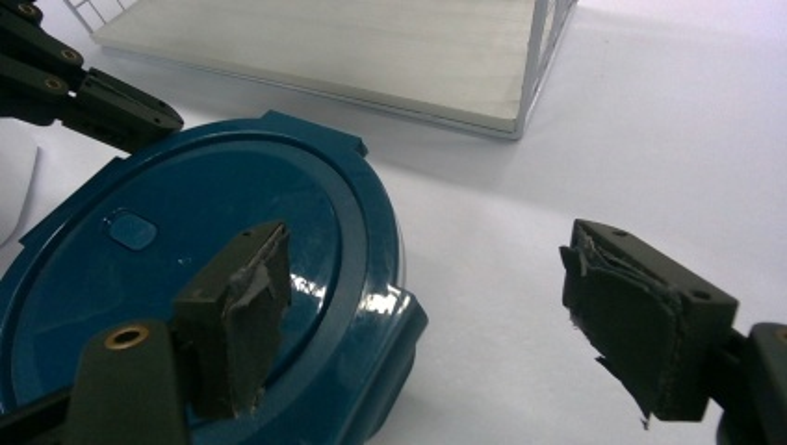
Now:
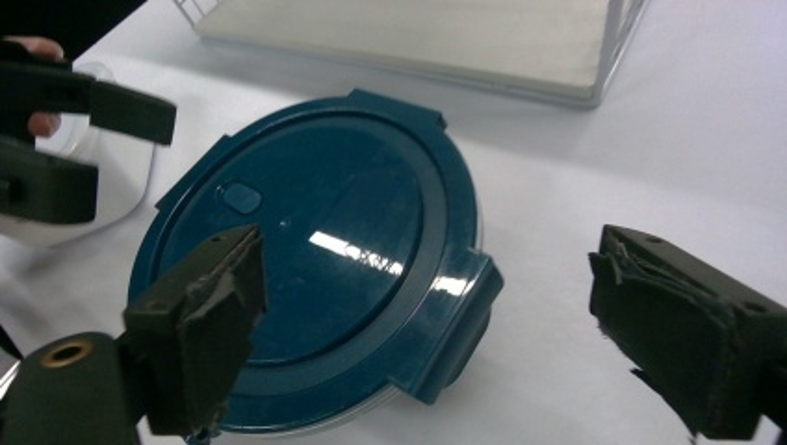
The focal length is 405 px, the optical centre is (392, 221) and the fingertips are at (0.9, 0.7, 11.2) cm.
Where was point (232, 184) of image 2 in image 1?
[122, 215]
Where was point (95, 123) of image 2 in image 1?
out of view
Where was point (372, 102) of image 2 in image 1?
[287, 126]
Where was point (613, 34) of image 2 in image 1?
[533, 70]
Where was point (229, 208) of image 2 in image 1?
[116, 243]
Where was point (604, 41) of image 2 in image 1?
[525, 77]
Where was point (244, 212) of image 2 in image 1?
[134, 248]
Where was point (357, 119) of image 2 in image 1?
[269, 143]
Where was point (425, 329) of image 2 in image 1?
[344, 379]
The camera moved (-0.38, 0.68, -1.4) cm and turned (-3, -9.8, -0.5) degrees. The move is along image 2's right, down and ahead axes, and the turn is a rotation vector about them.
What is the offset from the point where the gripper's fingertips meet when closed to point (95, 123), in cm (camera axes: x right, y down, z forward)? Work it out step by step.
In image 1: out of view, so can't triangulate
Depth by eye ≈ 20.7 cm
Right of the camera ≈ -15.4 cm
Down from the camera ≈ -5.1 cm
From the fingertips = (right, down, depth) - fingertips = (-15.4, -5.1, 20.7) - (0.9, 0.7, 11.2) = (-16.3, -5.8, 9.5) cm
Between the fingers? no
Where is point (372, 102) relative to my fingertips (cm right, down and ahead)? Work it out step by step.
In image 1: (287, 126)
Lens distortion: small, but the shift is too small to rely on once the turn is undone
Depth by eye ≈ 18.3 cm
Right of the camera = (x - centre x) * depth / focal length = (372 - 392) * 18.3 / 405 = -0.9 cm
Down from the camera = (y - centre y) * depth / focal length = (102 - 221) * 18.3 / 405 = -5.4 cm
From the fingertips = (right, down, depth) - fingertips = (-0.9, -5.4, 18.3) - (0.9, 0.7, 11.2) = (-1.8, -6.1, 7.1) cm
Between the fingers? no
